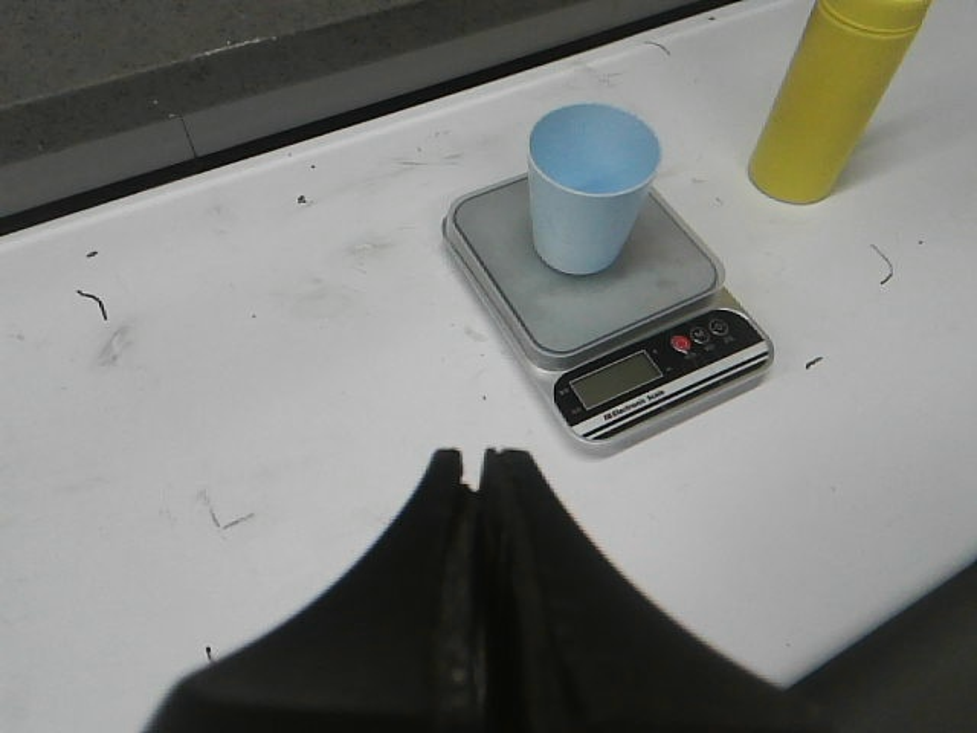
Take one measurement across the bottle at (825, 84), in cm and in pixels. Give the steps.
True span ≈ 6.1 cm
Edge pixels: (791, 66), (874, 111)
Span in pixels = √((874 − 791)² + (111 − 66)²) = 94 px
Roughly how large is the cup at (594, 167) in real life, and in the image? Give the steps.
True span ≈ 9.8 cm
Edge pixels: (594, 104), (594, 272)
Span in pixels = 272 − 104 = 168 px
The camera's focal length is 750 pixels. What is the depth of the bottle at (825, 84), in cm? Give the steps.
Distance = focal length × true span ÷ span in pixels = 750 × 6.1 ÷ 94 = 48.7 cm
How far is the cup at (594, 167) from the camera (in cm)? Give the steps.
Distance = focal length × true span ÷ span in pixels = 750 × 9.8 ÷ 168 = 43.8 cm
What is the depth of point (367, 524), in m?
0.412
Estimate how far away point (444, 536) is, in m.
0.091
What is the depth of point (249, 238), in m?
0.531
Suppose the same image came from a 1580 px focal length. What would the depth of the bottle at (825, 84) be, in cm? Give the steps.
Distance = focal length × true span ÷ span in pixels = 1580 × 6.1 ÷ 94 = 102.5 cm
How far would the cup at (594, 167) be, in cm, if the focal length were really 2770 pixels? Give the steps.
Distance = focal length × true span ÷ span in pixels = 2770 × 9.8 ÷ 168 = 161.6 cm
